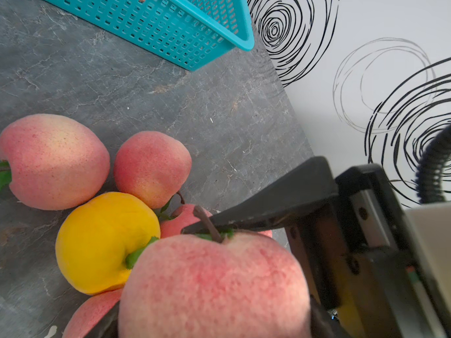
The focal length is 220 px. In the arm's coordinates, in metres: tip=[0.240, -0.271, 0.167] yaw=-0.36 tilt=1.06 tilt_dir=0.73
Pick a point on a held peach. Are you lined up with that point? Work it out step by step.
Held peach: at (214, 306)
Going straight down, the gripper lands at: (214, 308)
Error right in the picture ≈ -0.019 m
Error up in the picture ≈ 0.003 m
Picture right, in the arm's axes = (cos(yaw), sin(yaw)) = (cos(-0.36), sin(-0.36)) = (0.936, -0.352)
Picture up, in the arm's axes = (-sin(yaw), cos(yaw)) = (0.352, 0.936)
Move = error right × picture right + error up × picture up = -0.019 × (0.936, -0.352) + 0.003 × (0.352, 0.936) = (-0.017, 0.009) m
Target = tip + move = (0.240, -0.271) + (-0.017, 0.009) = (0.223, -0.262) m
Distance to move = √((-0.017)² + 0.009²) = 0.019 m
Lined up (within 0.02 m)? 0.019 < 0.02, so yes
